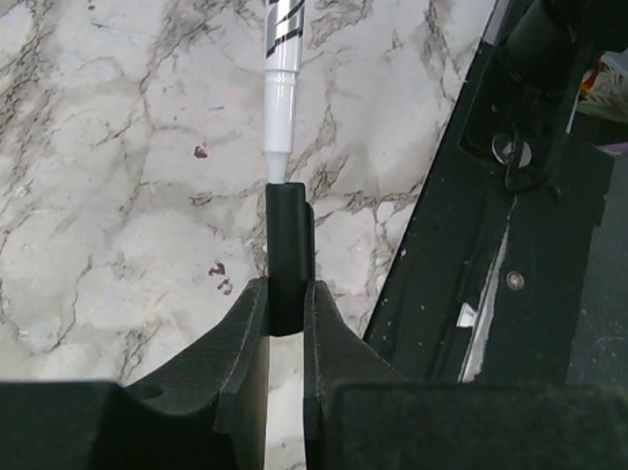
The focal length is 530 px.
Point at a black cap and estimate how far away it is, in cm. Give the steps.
Pixel: (286, 235)
Edges: (267, 260), (314, 260)
Span in the image = 314 − 267 = 47 px
Real span ≈ 1.3 cm
Depth = focal length × real span / span in the image = 530 × 1.3 / 47 = 14.7 cm
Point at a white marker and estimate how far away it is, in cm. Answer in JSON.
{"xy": [282, 30], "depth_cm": 13.4}
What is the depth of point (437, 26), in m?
0.42
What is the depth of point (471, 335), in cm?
32.2
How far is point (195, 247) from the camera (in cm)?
31.2
